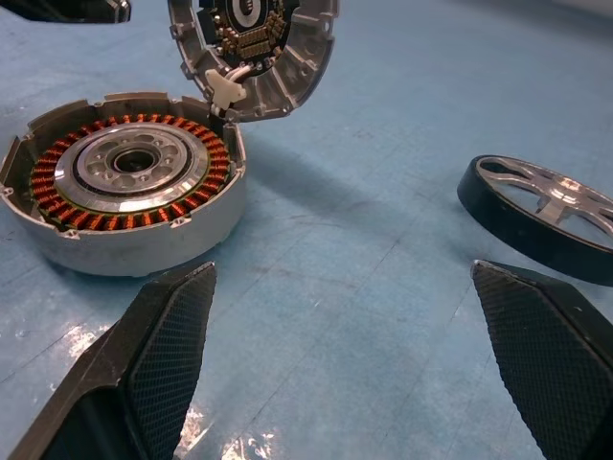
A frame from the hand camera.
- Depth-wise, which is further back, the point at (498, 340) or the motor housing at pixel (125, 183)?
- The motor housing at pixel (125, 183).
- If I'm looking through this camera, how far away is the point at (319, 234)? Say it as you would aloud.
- Nineteen centimetres.
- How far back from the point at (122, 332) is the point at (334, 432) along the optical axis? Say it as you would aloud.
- Six centimetres.
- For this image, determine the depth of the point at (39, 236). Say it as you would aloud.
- Fourteen centimetres.
